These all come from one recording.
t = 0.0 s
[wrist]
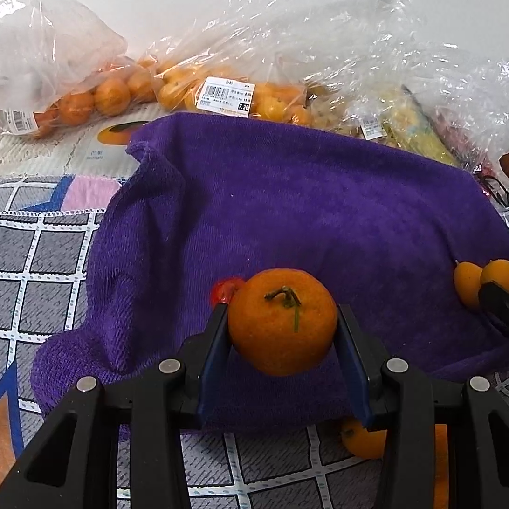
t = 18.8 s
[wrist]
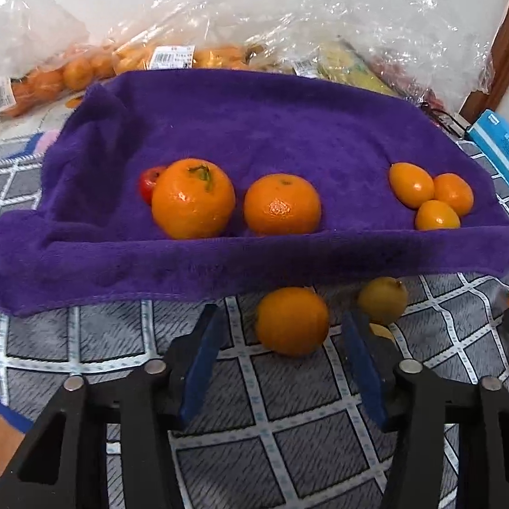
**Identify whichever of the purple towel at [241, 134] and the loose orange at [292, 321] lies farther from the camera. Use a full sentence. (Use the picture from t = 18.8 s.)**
Of the two, the purple towel at [241, 134] and the loose orange at [292, 321], the farther is the purple towel.

